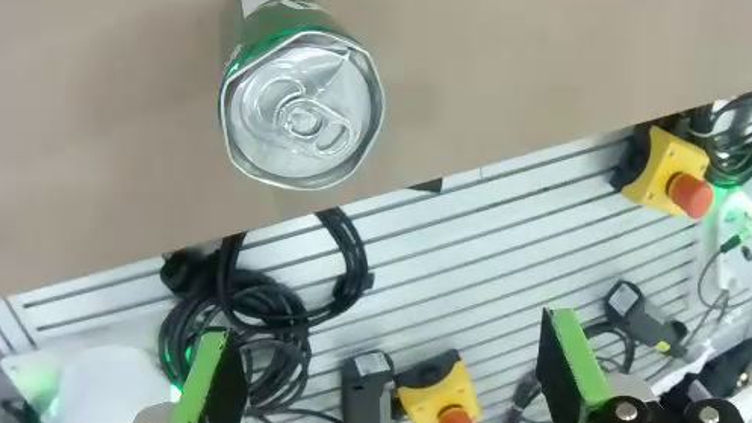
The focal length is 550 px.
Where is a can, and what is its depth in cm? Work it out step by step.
Pixel: (300, 100)
Endpoints: (223, 79), (382, 88)
Size in the image = √((382 − 223)² + (88 − 79)²) = 159 px
Real size ≈ 4.7 cm
Distance from the camera = focal length × real size / size in the image = 550 × 4.7 / 159 = 16.3 cm
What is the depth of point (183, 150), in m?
0.29
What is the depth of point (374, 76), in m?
0.16
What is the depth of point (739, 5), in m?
0.33
